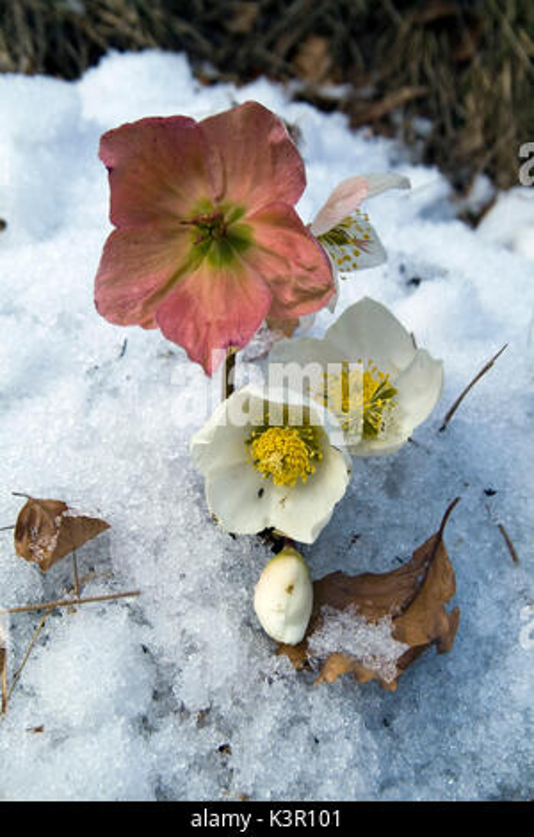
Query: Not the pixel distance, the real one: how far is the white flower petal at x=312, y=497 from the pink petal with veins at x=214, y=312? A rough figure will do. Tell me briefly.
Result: Somewhere around 57 millimetres.
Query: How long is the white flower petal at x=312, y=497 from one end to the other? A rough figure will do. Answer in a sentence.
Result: It's 26 millimetres long.
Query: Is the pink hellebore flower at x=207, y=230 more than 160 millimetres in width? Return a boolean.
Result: false
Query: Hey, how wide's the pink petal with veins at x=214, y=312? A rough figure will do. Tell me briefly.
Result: About 28 millimetres.
